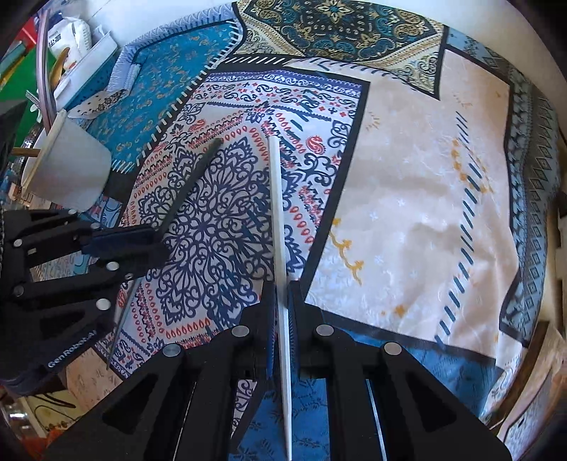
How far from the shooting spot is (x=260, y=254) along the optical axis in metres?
0.132

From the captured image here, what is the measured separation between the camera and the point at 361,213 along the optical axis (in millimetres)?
128

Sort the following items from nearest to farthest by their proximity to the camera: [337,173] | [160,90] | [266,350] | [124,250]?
1. [266,350]
2. [124,250]
3. [337,173]
4. [160,90]

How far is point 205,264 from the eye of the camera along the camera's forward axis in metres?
0.140

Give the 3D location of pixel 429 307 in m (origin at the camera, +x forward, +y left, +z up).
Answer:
(0.109, -0.097, -0.046)

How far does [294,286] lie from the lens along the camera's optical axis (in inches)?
4.40

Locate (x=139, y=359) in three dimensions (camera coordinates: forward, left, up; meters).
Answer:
(0.130, 0.113, -0.102)

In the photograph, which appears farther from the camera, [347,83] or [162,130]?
[162,130]

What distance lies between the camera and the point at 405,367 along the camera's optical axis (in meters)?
0.054

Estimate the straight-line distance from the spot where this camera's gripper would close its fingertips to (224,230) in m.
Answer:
0.055

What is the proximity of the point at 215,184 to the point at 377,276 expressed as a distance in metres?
0.127

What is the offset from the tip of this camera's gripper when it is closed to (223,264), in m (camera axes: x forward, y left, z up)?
(0.009, 0.036, 0.017)

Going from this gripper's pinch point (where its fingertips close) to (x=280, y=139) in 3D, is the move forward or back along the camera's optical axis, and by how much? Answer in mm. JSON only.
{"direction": "forward", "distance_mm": 23}

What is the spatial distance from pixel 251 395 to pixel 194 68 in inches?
13.25

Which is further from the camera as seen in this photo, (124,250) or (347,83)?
(347,83)

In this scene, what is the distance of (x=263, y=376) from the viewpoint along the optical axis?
0.213 ft

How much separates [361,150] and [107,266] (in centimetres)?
17.9

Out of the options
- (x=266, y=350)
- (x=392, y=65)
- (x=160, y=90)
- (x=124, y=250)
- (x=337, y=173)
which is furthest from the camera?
(x=160, y=90)

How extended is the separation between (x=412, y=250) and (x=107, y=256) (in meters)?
0.185

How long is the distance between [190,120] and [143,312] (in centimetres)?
17.4

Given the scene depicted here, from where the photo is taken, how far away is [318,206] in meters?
0.132

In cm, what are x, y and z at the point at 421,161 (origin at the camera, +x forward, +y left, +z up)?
(13.0, -10.7, 5.4)

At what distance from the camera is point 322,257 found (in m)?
0.126

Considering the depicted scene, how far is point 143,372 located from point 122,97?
1.204ft

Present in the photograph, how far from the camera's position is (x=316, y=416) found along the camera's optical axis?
10.4cm

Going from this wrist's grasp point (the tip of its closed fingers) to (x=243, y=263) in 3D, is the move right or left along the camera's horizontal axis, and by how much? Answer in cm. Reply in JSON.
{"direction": "left", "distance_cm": 2.2}
